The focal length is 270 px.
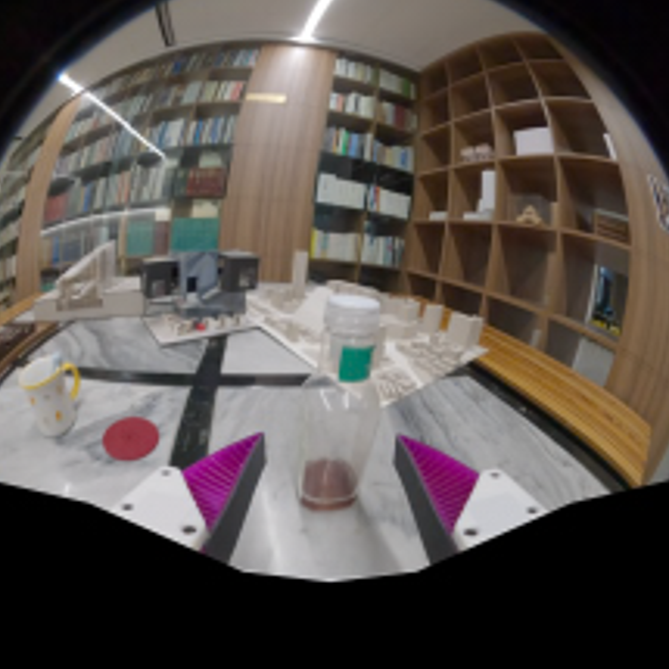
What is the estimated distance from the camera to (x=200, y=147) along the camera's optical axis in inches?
66.00

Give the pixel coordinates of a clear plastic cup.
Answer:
[356, 328]

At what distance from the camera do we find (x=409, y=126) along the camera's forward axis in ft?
6.80

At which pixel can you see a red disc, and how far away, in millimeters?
(132, 440), 258 millimeters

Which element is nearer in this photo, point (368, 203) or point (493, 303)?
point (493, 303)

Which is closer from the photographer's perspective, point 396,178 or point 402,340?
point 402,340

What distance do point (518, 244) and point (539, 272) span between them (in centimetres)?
37.2

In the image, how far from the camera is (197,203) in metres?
1.89

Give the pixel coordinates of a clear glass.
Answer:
(328, 449)

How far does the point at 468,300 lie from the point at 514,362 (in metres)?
1.45

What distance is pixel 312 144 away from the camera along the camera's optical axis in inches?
75.77

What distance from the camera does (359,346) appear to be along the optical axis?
0.616 feet

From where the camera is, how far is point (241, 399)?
406 mm

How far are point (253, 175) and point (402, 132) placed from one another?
158.2cm

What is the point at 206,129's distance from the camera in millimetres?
1597

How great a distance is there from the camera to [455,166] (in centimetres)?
172.8

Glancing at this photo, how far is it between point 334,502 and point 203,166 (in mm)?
2527

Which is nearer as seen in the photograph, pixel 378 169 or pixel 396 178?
pixel 378 169

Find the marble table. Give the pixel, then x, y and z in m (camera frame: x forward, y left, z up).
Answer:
(511,424), at (0.394, -0.321, -0.162)

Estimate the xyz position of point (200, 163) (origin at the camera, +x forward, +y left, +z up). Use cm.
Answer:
(177.6, 114.3, 147.6)

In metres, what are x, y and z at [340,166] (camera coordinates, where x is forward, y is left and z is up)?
(2.489, -0.073, 1.779)
